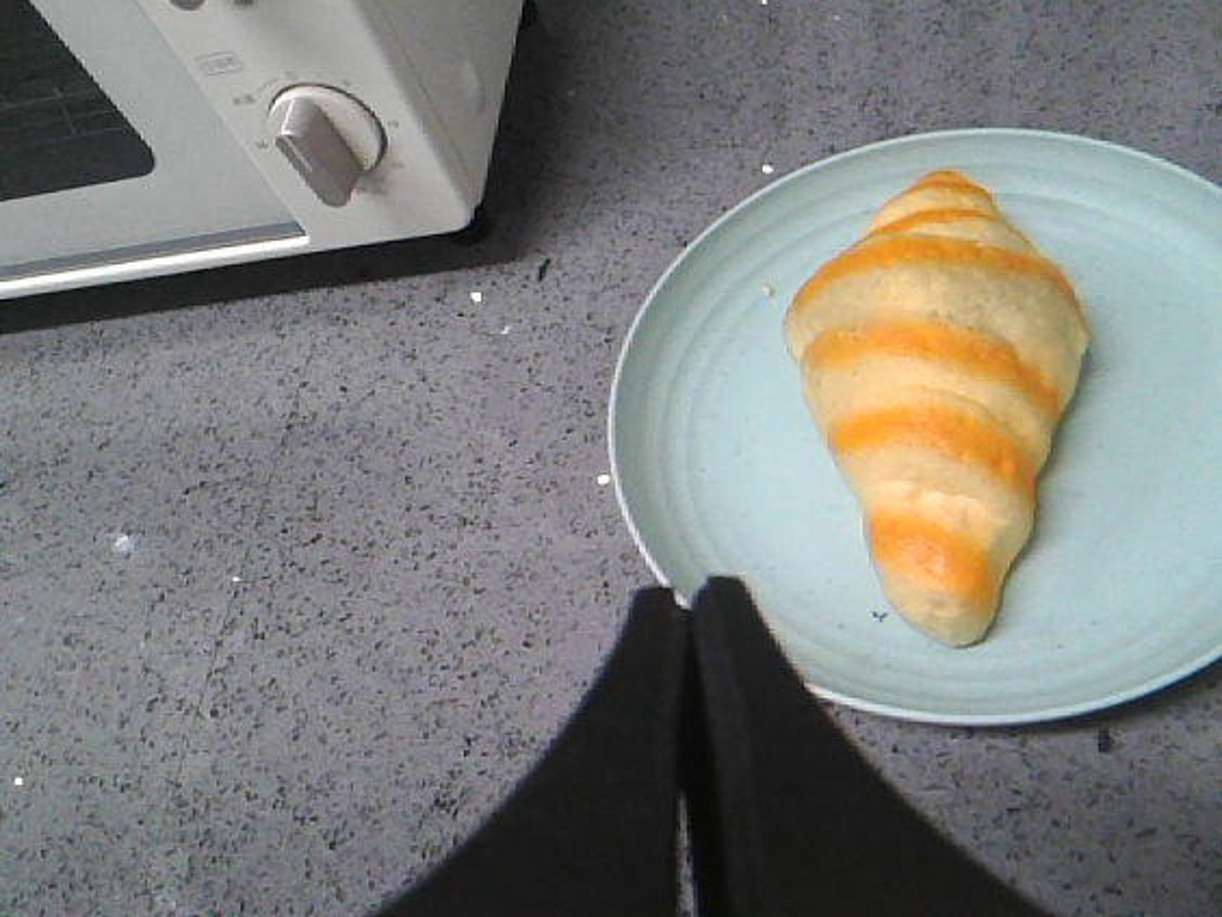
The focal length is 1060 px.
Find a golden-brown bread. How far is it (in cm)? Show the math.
Pixel: (937, 341)
Edges: (835, 455), (1082, 354)
Size in pixels = √((1082 − 835)² + (455 − 354)²) = 267 px
True size ≈ 7.4 cm
Depth = focal length × true size ÷ size in pixels = 1060 × 7.4 ÷ 267 = 29.4 cm
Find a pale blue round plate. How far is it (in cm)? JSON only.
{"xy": [1197, 484], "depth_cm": 28.7}
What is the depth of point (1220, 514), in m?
0.279
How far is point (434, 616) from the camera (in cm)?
32.0
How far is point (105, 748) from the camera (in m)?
0.318
